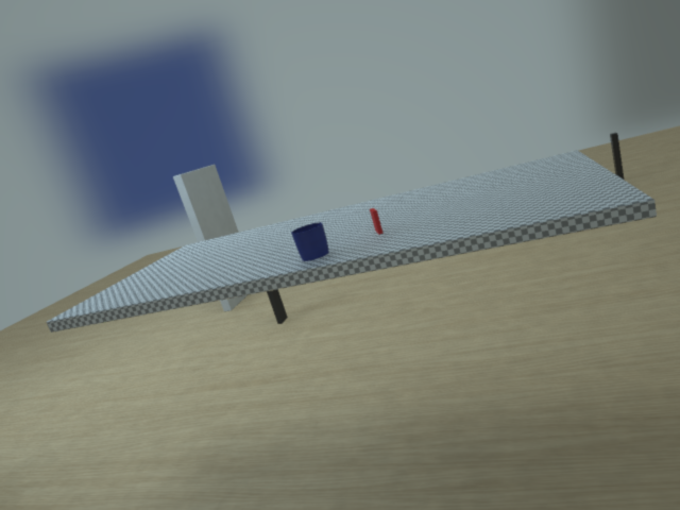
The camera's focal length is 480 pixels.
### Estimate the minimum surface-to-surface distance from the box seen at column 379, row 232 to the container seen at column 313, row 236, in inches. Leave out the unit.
4

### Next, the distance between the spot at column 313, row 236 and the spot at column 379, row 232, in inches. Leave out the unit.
6

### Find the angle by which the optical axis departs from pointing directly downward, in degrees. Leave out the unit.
76

